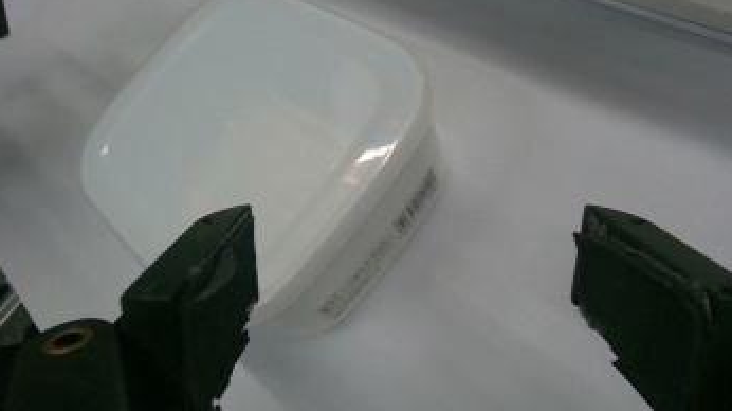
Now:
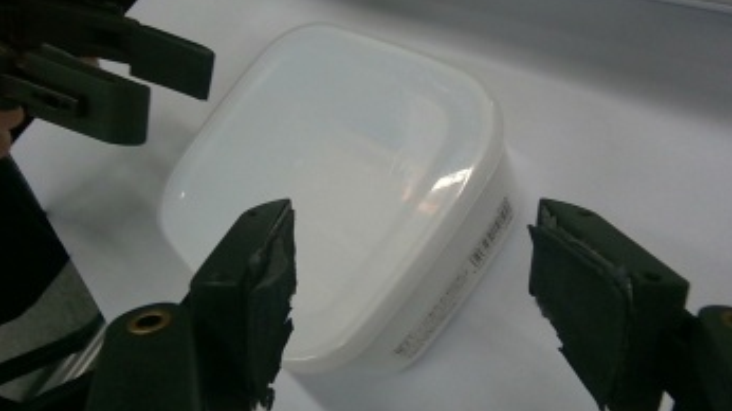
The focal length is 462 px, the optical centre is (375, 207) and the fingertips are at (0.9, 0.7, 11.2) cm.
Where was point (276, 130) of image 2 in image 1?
[207, 90]
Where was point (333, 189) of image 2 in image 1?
[263, 153]
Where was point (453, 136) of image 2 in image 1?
[383, 108]
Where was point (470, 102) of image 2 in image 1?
[402, 75]
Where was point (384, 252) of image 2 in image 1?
[311, 214]
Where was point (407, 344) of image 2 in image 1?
[332, 304]
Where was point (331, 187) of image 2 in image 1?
[261, 151]
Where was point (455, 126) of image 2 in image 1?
[386, 98]
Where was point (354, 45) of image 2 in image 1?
[291, 10]
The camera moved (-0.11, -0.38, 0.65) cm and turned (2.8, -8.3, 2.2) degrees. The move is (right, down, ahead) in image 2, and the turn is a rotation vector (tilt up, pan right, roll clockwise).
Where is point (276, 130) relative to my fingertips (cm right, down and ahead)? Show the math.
In image 1: (207, 90)
Lens distortion: small
Corrected for the turn = (207, 90) rotated by (-2.8, 8.3, -2.2) degrees = (277, 123)
Disparity in y = 123 − 130 = -7 px, too small to triangulate
Depth ≈ 18.1 cm
Right of the camera = (x − centre x) × depth / focal length = (276 − 375) × 18.1 / 462 = -3.9 cm
Down from the camera = (y − centre y) × depth / focal length = (130 − 207) × 18.1 / 462 = -3.0 cm
From the fingertips = (right, down, depth) − fingertips = (-3.9, -3.0, 18.1) − (0.9, 0.7, 11.2) = (-4.8, -3.7, 6.9) cm
Between the fingers? no
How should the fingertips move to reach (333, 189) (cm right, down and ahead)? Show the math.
In image 1: (263, 153)
Lens distortion: small
Corrected for the turn = (263, 153) rotated by (-2.8, 8.3, -2.2) degrees = (331, 180)
Disparity in y = 180 − 189 = -9 px, too small to triangulate
Depth ≈ 15.6 cm
Right of the camera = (x − centre x) × depth / focal length = (333 − 375) × 15.6 / 462 = -1.4 cm
Down from the camera = (y − centre y) × depth / focal length = (189 − 207) × 15.6 / 462 = -0.6 cm
From the fingertips = (right, down, depth) − fingertips = (-1.4, -0.6, 15.6) − (0.9, 0.7, 11.2) = (-2.3, -1.3, 4.4) cm
Between the fingers? no
